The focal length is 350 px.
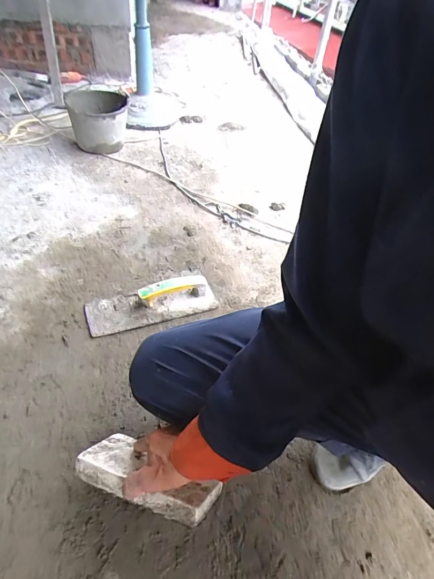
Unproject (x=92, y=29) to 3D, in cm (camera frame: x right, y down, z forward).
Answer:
(-80.0, -166.7, 226.5)

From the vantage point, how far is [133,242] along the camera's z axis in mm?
1016

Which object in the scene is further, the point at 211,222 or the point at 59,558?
the point at 211,222

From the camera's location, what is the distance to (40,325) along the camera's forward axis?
2.534ft

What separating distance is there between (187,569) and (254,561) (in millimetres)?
94

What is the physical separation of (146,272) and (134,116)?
3.546ft

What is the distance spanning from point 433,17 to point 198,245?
903 mm

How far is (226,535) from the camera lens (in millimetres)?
522

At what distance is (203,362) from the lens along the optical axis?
1.500 ft

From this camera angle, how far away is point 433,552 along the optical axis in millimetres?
537

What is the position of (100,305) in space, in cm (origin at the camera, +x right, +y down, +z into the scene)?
(-26.8, 3.8, 81.6)

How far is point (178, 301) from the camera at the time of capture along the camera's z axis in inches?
33.07

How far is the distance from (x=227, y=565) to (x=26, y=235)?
3.071ft

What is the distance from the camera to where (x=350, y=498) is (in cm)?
56.9

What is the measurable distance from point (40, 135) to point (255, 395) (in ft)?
5.317

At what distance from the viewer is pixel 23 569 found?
0.474 m

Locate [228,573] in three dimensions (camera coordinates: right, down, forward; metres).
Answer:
(0.016, 0.395, 0.490)

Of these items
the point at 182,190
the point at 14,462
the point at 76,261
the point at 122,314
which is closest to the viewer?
the point at 14,462

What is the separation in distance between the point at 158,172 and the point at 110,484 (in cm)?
112.7

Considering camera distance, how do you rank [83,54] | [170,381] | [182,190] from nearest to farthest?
[170,381] < [182,190] < [83,54]

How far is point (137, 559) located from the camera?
0.493 m

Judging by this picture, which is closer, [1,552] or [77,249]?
[1,552]

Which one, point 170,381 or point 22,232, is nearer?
point 170,381
